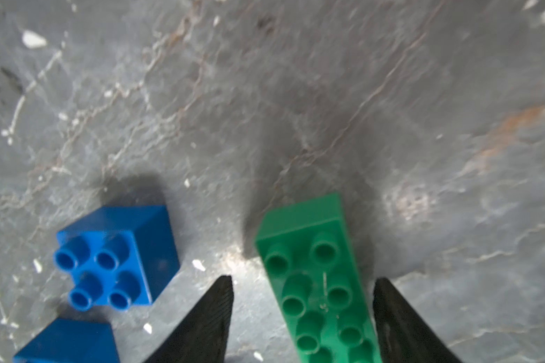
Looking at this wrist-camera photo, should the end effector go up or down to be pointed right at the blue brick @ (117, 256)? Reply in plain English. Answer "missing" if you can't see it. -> That's a move up.
